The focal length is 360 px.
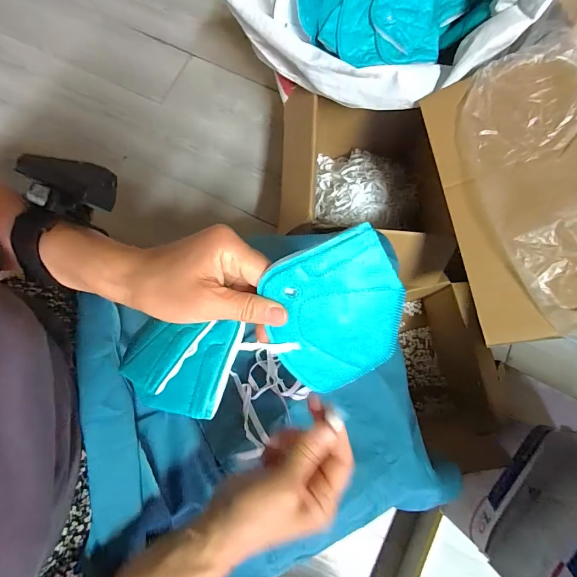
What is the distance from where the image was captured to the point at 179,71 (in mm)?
1088

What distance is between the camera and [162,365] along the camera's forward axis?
254 mm

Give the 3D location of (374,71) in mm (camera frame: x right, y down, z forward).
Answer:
(139, -351, 578)

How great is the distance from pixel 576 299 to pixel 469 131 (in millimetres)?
271

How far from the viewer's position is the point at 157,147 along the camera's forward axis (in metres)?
1.032

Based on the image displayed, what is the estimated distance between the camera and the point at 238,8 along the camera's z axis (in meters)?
0.618

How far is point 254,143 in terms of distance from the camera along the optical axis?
105.0 centimetres

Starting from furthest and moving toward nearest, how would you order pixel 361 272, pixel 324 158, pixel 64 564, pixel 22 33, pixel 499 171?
pixel 22 33, pixel 324 158, pixel 499 171, pixel 64 564, pixel 361 272

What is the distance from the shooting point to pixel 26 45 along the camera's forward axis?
43.08 inches

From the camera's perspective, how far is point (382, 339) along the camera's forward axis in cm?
26.7

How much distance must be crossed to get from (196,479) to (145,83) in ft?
3.686

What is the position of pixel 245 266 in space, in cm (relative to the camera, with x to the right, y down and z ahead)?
(-3.0, -1.5, 25.5)

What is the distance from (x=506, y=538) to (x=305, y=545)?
36.5cm

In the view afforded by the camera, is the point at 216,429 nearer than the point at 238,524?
No

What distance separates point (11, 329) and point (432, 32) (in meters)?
0.722

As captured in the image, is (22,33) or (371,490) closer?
(371,490)

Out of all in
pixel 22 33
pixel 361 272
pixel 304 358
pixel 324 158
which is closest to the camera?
pixel 361 272

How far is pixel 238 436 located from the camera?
1.279 feet

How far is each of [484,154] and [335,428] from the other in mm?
447

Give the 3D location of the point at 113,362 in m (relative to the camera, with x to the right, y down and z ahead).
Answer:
(-0.167, 0.071, 0.342)

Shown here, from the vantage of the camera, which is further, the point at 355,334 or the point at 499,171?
the point at 499,171

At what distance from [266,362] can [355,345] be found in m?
0.194

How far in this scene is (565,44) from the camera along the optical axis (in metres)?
0.468
